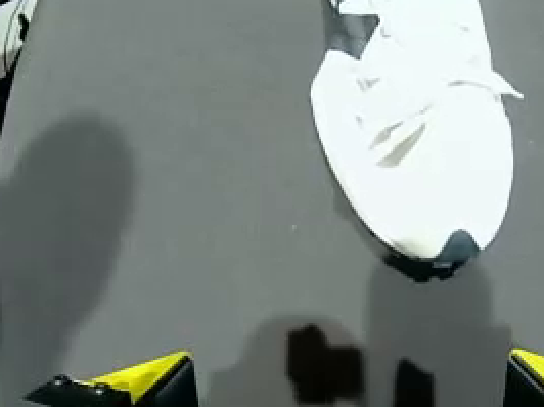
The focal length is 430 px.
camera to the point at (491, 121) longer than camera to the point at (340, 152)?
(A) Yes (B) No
B
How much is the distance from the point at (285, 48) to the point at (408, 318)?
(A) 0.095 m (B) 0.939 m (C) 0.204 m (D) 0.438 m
C
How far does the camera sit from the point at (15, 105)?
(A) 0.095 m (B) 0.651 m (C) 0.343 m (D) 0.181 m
C
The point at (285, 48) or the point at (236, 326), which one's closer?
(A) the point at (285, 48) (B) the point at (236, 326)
B
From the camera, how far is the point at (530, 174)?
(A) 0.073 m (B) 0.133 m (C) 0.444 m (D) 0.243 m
D
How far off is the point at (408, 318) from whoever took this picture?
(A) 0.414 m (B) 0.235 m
B
